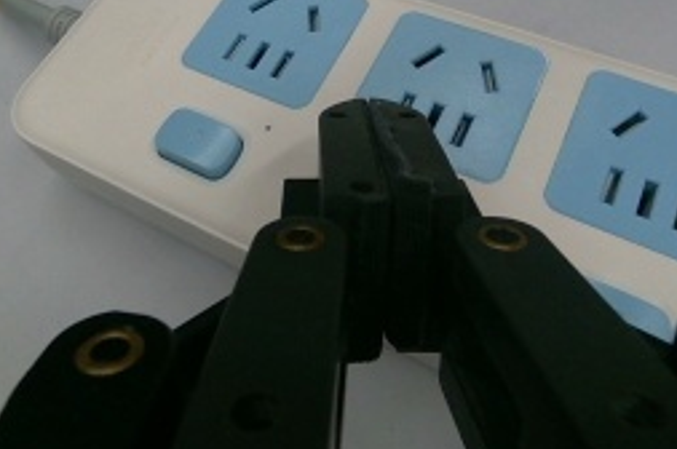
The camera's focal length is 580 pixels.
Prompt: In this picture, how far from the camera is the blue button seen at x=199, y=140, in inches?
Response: About 4.8 in.

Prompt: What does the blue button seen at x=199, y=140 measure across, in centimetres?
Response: About 1.1 cm.

